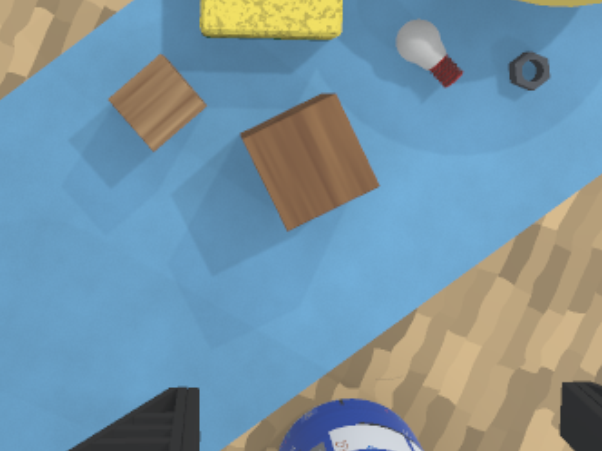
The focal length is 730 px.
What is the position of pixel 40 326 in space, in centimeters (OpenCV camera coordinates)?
(-12.8, 5.0, 35.8)

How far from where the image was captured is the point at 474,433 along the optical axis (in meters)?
0.392

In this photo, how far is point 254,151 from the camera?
30.9 cm

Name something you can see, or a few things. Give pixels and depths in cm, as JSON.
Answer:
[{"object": "bulb", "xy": [427, 51], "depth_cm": 33.5}, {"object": "nut", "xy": [539, 75], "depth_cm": 35.7}, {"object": "cube", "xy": [156, 102], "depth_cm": 31.4}, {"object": "block", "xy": [309, 160], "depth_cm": 31.2}]

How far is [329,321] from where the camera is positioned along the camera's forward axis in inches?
14.67

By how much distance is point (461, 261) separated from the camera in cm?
37.4

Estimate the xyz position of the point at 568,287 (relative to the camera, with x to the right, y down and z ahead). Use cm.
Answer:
(13.2, 3.0, 38.3)

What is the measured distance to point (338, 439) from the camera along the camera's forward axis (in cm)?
33.8

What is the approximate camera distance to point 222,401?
0.374 m

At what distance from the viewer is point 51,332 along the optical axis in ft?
1.177

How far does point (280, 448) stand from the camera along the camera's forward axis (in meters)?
0.376
